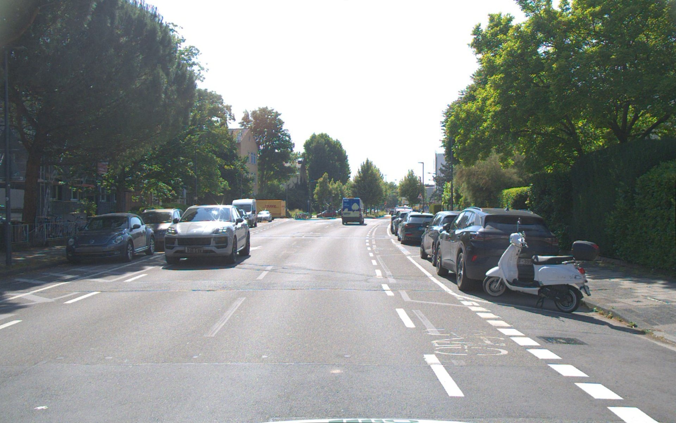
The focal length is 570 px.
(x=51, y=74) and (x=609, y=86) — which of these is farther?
(x=51, y=74)

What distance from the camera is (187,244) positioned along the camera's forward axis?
1641 cm

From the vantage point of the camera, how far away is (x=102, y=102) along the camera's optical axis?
66.7ft

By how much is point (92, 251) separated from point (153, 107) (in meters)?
6.17

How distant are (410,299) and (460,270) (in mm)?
2225

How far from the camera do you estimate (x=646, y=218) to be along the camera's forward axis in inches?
544

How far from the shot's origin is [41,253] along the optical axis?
65.7 feet

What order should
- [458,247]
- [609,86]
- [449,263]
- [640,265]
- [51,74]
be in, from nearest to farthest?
1. [458,247]
2. [449,263]
3. [640,265]
4. [609,86]
5. [51,74]

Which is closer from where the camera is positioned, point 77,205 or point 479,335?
point 479,335

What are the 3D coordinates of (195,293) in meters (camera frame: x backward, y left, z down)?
(-10.56, 2.74, 1.52)

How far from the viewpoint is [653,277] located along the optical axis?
12.3 m

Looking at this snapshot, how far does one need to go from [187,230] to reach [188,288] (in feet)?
18.5

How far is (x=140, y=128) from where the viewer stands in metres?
23.5

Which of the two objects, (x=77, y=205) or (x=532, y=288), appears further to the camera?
(x=77, y=205)

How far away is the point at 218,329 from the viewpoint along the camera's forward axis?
7332 millimetres

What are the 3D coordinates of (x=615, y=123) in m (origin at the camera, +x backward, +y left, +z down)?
(-18.81, -9.00, -2.68)

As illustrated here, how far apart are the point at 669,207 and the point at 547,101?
5.25 metres

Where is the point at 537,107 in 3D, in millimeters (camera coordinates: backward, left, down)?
(-17251, -5872, -2902)

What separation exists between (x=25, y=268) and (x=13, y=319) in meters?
8.20

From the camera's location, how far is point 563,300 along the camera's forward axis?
930 centimetres

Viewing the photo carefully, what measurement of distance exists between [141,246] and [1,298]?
333 inches

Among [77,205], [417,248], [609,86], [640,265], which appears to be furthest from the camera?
[77,205]

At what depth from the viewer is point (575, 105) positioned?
15718 mm
